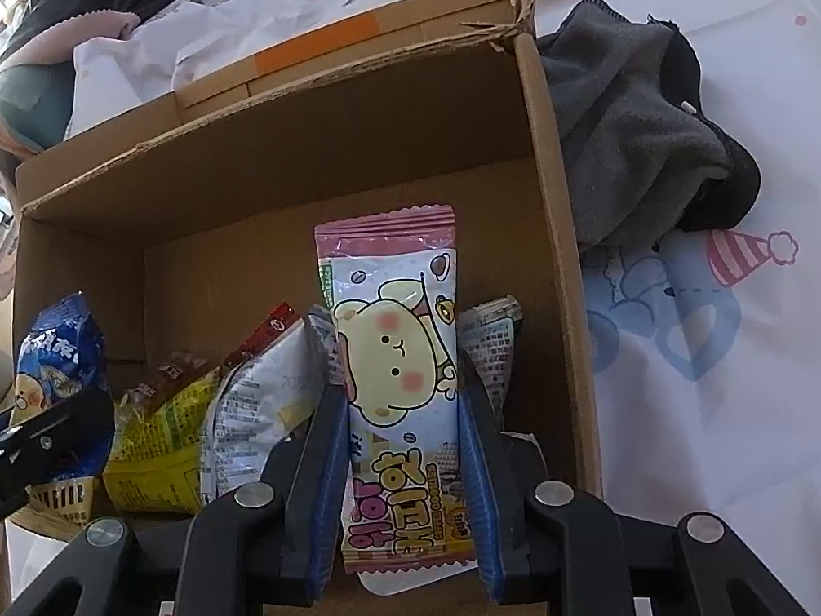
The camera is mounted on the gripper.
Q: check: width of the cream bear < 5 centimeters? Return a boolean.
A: True
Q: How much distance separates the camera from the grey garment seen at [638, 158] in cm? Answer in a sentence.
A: I'd estimate 21.4 centimeters.
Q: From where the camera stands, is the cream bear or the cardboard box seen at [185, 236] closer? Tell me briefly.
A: Closer: the cream bear
